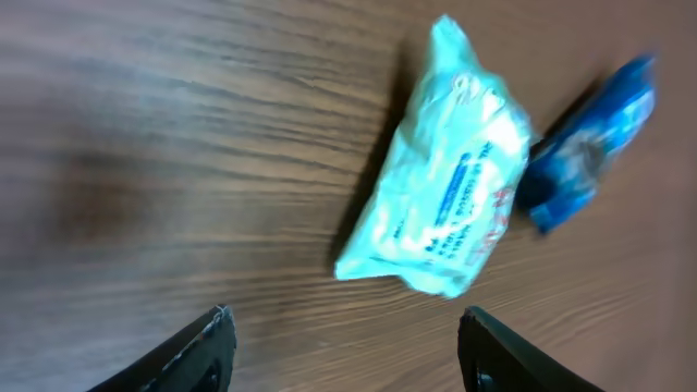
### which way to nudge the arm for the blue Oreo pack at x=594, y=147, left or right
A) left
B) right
B) right

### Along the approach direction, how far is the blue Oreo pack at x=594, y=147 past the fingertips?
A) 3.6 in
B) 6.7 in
B) 6.7 in

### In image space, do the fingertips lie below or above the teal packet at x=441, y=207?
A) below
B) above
A) below

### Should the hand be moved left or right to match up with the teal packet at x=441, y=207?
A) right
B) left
A) right

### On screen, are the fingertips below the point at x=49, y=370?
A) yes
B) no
B) no

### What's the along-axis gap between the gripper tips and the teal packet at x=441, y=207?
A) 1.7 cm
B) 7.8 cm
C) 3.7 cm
B) 7.8 cm

